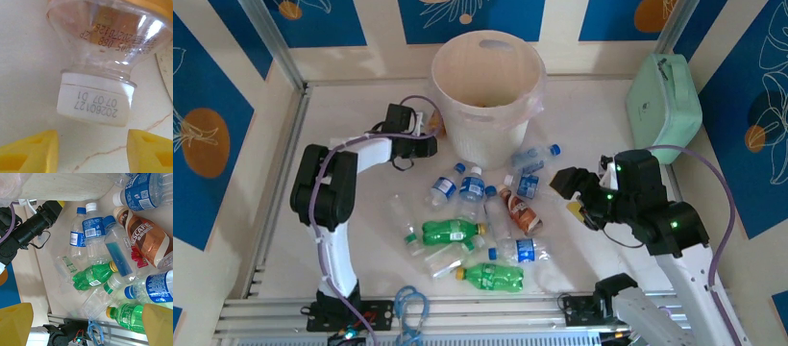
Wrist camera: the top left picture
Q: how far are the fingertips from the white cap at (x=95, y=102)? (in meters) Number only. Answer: 0.031
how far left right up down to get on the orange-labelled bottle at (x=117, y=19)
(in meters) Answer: right by 0.008 / up by 0.056
